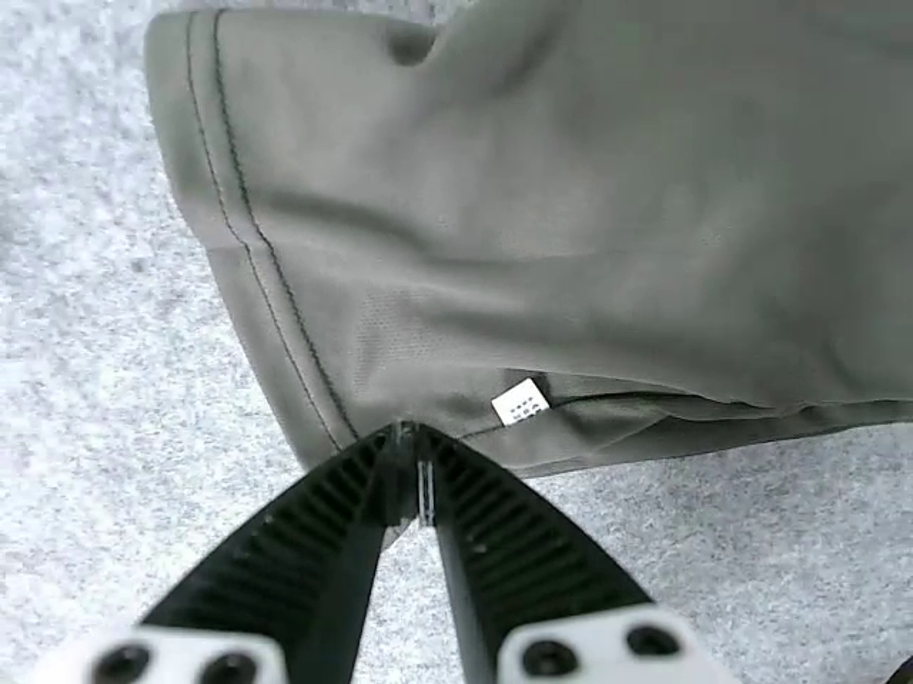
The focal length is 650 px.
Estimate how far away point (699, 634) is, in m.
0.26
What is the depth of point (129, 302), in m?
0.20
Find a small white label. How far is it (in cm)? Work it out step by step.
Position in the image: (519, 402)
Opposite edges: (498, 416), (540, 392)
Size in pixels = √((540 - 498)² + (416 - 392)²) = 48 px
Physical size ≈ 1.5 cm
Distance from the camera = focal length · physical size / size in pixels = 650 · 1.5 / 48 = 20.3 cm
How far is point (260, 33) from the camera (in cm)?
16.3
